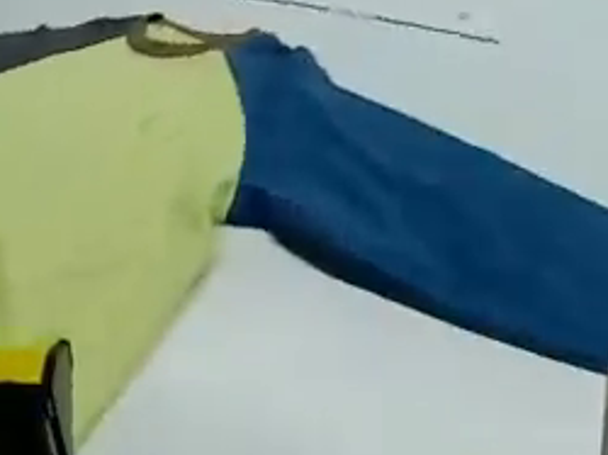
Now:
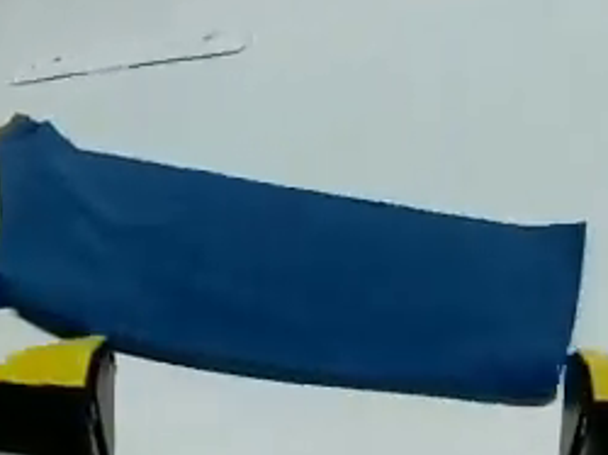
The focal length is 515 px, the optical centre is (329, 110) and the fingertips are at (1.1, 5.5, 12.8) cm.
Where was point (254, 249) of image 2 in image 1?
[539, 237]
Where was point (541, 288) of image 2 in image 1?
out of view
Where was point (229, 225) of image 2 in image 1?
[513, 208]
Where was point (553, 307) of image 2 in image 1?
out of view
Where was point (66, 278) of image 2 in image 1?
[338, 214]
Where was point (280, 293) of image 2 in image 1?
[564, 285]
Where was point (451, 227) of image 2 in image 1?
out of view
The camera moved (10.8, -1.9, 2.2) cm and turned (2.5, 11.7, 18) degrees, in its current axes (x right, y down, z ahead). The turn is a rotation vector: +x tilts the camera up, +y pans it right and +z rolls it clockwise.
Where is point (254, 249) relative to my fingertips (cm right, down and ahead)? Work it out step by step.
In image 1: (539, 237)
Lens distortion: too large to triangulate
Depth by eye ≈ 23.1 cm
Right of the camera ≈ -3.5 cm
Down from the camera ≈ 6.4 cm
Offset = (right, down, depth) − fingertips = (-3.5, 6.4, 23.1) − (1.1, 5.5, 12.8) = (-4.6, 0.9, 10.3) cm
If I closed now, would that point be between the fingertips? no
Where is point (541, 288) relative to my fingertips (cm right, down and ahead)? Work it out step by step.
In image 1: out of view, so can't triangulate
Depth by eye ≈ 18.3 cm
Right of the camera ≈ 8.4 cm
Down from the camera ≈ 7.0 cm
Offset = (right, down, depth) − fingertips = (8.4, 7.0, 18.3) − (1.1, 5.5, 12.8) = (7.3, 1.5, 5.5) cm
If I closed now, would that point be between the fingertips? no
